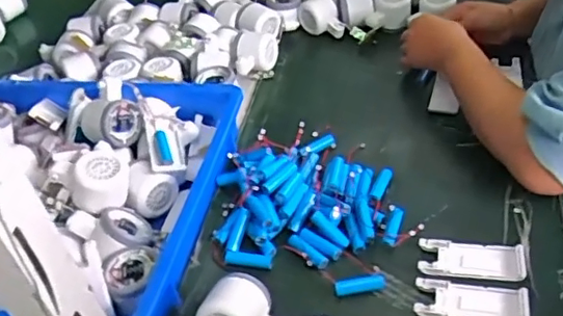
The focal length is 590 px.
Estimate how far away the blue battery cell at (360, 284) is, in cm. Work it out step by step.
Endpoints: (333, 289), (386, 280)
Real size ~ 5.4 cm
Size in the image = sqrt((386 - 333)**2 + (289 - 280)**2) = 54 px
Distance = focal length * real size / size in the image = 590 * 5.4 / 54 = 59.0 cm
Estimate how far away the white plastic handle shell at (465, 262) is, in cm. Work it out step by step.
Endpoints: (417, 262), (527, 269)
Real size ~ 11.4 cm
Size in the image = sqrt((527 - 417)**2 + (269 - 262)**2) = 110 px
Distance = focal length * real size / size in the image = 590 * 11.4 / 110 = 61.1 cm
